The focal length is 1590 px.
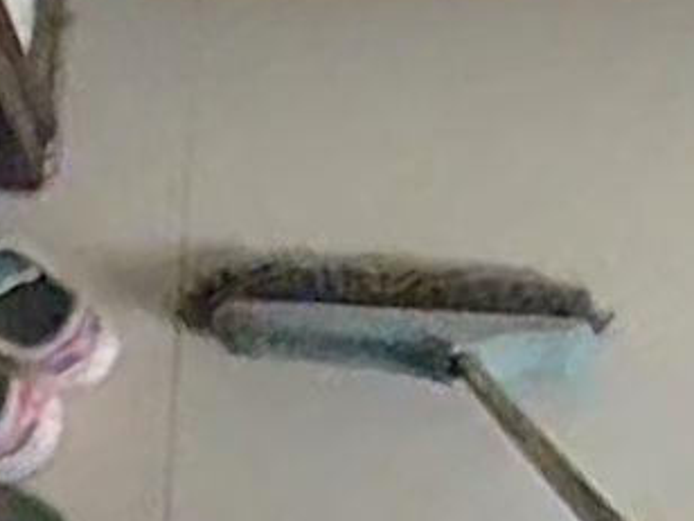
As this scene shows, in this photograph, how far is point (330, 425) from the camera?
116.5cm

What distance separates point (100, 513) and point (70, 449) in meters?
0.050

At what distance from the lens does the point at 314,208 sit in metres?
1.244

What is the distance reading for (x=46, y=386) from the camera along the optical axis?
44.34 inches

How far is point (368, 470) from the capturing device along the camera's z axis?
1161 mm

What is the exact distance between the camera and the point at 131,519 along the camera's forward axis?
44.95 inches

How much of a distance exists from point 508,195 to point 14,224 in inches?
14.93

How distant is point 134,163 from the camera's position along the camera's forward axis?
122.9 centimetres

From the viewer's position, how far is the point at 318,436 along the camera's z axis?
116.6 centimetres

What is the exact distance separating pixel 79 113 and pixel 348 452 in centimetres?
32.9

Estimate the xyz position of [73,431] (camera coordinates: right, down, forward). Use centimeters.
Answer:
(-19.7, 12.3, 113.7)

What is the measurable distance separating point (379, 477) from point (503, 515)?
9.3 centimetres

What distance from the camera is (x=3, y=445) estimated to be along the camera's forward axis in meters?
1.117

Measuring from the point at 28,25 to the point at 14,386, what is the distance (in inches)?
10.69

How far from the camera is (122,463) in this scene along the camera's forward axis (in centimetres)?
114.5

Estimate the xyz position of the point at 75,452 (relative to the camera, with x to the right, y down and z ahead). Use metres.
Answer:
(-0.196, 0.138, 1.138)

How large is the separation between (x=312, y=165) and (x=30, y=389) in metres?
0.280

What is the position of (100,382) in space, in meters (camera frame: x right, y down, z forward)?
(-0.179, 0.088, 1.150)
